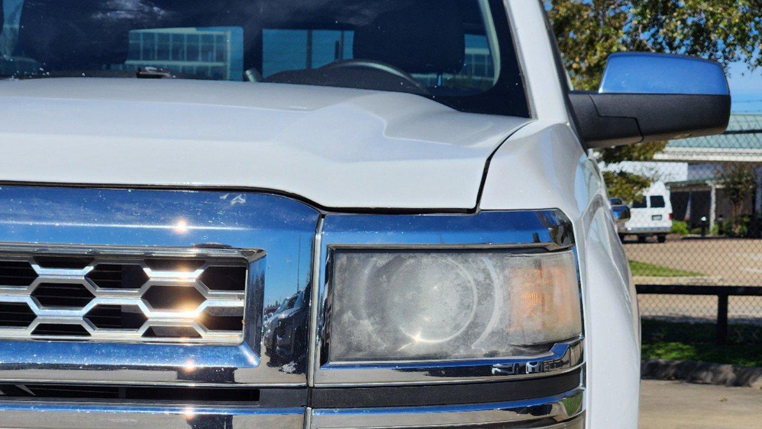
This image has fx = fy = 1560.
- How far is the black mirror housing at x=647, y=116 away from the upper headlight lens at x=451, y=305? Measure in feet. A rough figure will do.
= 4
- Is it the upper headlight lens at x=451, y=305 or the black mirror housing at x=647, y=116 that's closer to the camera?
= upper headlight lens
